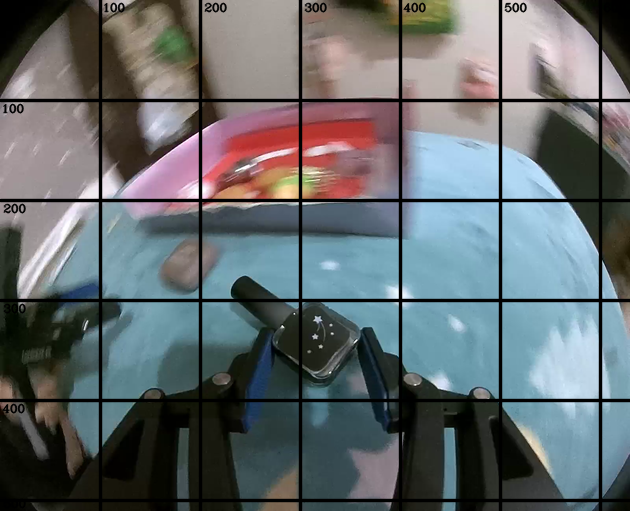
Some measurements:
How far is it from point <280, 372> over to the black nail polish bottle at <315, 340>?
3.9 centimeters
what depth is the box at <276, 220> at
18.9 centimeters
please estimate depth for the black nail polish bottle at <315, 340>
10.6 centimeters
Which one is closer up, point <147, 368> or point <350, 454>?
point <350, 454>
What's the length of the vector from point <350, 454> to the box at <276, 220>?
17.0 centimeters
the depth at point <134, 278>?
21.2 centimeters
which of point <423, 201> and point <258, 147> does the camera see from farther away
point <258, 147>
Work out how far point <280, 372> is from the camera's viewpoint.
12.8 centimeters
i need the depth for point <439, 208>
19.2 centimeters
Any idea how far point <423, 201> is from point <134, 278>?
31.0 centimeters
